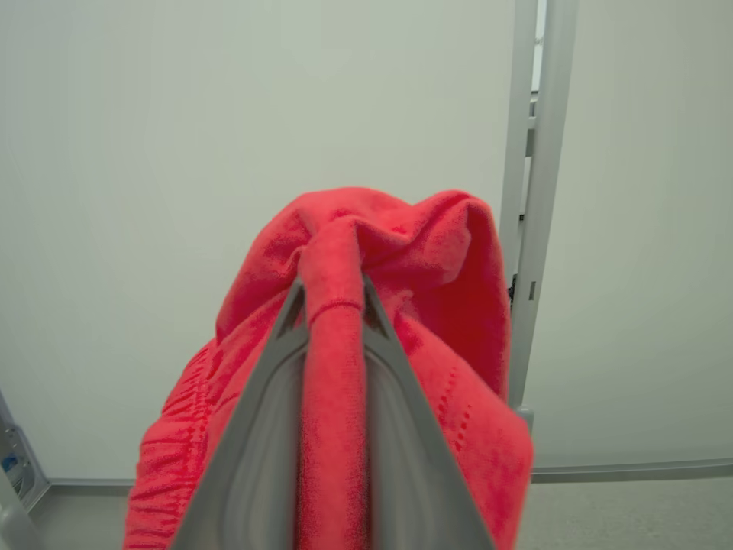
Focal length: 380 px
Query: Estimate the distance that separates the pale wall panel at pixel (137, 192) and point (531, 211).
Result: 61.9 cm
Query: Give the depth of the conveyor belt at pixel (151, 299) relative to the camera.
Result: I can't find the conveyor belt in this picture.
